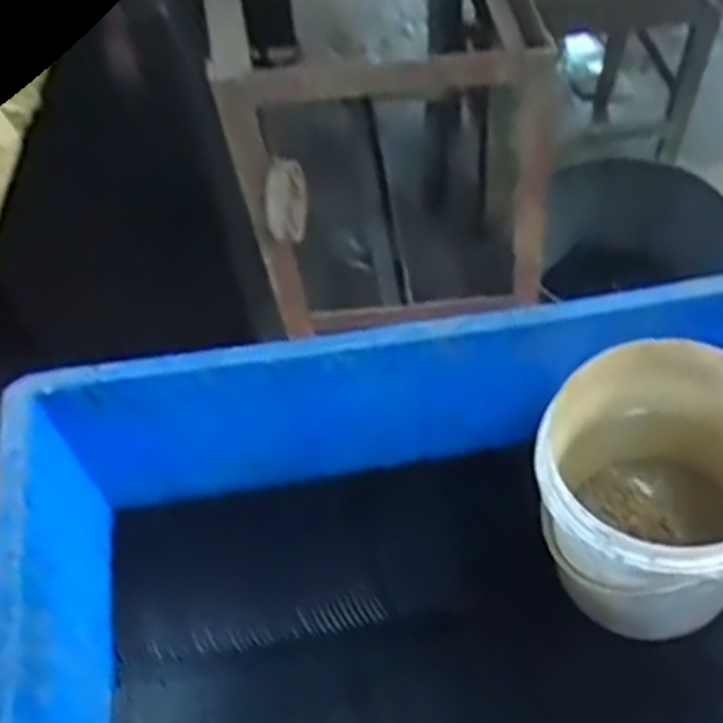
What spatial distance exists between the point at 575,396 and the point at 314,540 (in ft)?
0.765

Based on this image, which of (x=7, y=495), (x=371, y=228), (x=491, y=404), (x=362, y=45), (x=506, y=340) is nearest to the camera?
(x=7, y=495)

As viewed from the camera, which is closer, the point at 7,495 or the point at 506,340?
the point at 7,495

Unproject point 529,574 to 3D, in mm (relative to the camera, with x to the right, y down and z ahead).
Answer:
(122, 156, 637)

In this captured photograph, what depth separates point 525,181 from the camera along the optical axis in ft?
4.054

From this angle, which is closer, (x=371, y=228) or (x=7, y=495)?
(x=7, y=495)

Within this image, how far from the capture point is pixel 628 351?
0.572m

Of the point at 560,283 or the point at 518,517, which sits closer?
the point at 518,517

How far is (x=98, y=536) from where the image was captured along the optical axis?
67.3 centimetres

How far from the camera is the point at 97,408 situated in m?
0.635

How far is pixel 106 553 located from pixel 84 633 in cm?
9.6

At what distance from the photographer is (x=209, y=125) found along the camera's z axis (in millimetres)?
1184

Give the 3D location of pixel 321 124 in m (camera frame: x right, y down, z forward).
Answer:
(-0.055, -0.397, 1.726)

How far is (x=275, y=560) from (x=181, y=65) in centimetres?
66.5

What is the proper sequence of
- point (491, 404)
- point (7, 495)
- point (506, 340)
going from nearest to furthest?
point (7, 495) < point (506, 340) < point (491, 404)

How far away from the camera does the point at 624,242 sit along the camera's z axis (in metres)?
1.598

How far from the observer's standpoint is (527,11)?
1183 millimetres

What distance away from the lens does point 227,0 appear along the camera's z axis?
118.6cm

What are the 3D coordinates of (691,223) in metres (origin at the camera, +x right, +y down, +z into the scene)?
(0.553, -0.227, 1.504)

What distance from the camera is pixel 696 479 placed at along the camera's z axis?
25.45 inches

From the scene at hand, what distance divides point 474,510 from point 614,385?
0.149 m

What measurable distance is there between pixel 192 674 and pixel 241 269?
753 millimetres

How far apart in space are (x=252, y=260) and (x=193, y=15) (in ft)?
0.964
